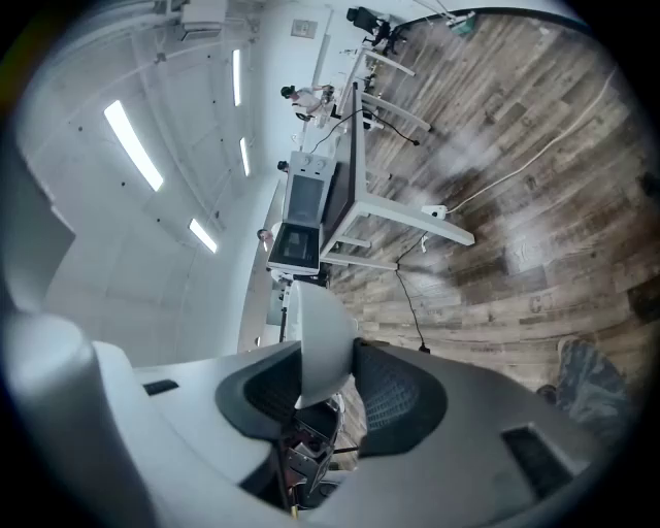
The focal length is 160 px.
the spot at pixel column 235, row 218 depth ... 165 inches
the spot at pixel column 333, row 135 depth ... 33 inches
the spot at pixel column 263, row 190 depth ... 187 inches
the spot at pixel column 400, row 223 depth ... 54 inches
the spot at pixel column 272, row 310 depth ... 185 inches
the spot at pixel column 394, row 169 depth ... 60 inches
